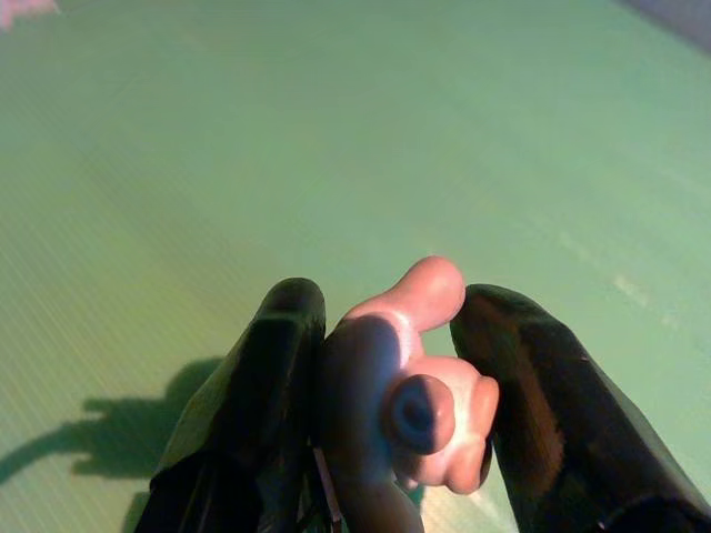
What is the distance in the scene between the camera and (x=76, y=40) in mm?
215

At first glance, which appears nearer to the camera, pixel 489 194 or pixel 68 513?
pixel 68 513

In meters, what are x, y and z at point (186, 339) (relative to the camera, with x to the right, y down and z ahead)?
(-0.057, 0.023, 0.148)

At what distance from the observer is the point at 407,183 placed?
197 mm

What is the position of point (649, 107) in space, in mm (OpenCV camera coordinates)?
(164, -91, 254)

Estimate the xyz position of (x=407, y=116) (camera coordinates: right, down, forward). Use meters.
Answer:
(0.023, -0.074, 0.220)

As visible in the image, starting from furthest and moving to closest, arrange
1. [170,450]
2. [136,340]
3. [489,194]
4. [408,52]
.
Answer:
1. [408,52]
2. [489,194]
3. [136,340]
4. [170,450]

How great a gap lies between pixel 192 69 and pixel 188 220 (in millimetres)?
91

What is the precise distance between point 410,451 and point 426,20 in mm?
264

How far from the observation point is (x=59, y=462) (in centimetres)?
12.6

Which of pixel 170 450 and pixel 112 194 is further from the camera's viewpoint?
pixel 112 194

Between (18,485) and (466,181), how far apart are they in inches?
7.42

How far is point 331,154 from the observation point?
199mm

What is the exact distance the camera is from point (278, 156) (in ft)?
0.64

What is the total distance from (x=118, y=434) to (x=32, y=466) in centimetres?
2.2

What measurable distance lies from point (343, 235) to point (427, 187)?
0.153ft

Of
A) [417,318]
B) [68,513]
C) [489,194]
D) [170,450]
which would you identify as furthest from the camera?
[489,194]

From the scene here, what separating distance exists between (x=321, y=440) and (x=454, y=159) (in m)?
0.16

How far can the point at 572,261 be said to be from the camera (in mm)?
189

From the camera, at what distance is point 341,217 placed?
182 mm

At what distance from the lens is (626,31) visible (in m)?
0.29

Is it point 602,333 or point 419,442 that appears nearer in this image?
point 419,442

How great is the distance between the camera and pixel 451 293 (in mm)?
91
